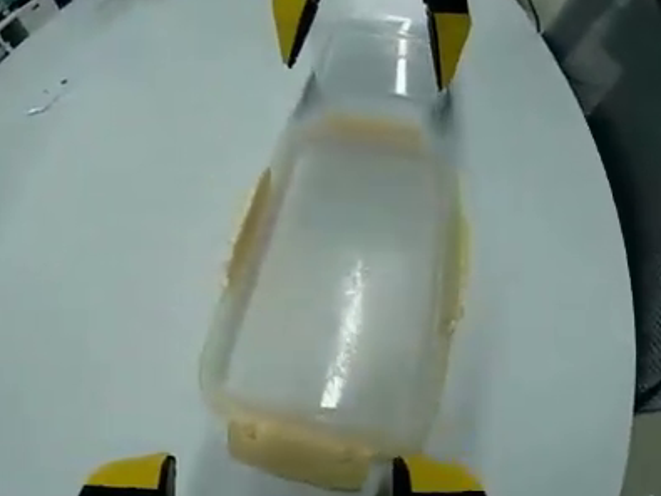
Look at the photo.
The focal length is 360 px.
Give me the depth of the spot at pixel (x=285, y=242). Answer: Estimated at 0.186 meters.
Distance of the spot at pixel (x=181, y=163) from camera < 0.1 meters? Answer: No.
Assess if the white table at (x=57, y=265) is at a larger distance from the camera than the spot at pixel (x=553, y=325). Answer: Yes.
Is the spot at pixel (x=541, y=322) nearer the camera than the spot at pixel (x=178, y=10) is? Answer: Yes.
please estimate depth for the spot at pixel (x=392, y=411) Answer: It's about 0.143 meters away.
How much distance lies between the white table at (x=57, y=265) and the spot at pixel (x=151, y=173), point to point? Answer: They're about 0.093 meters apart.
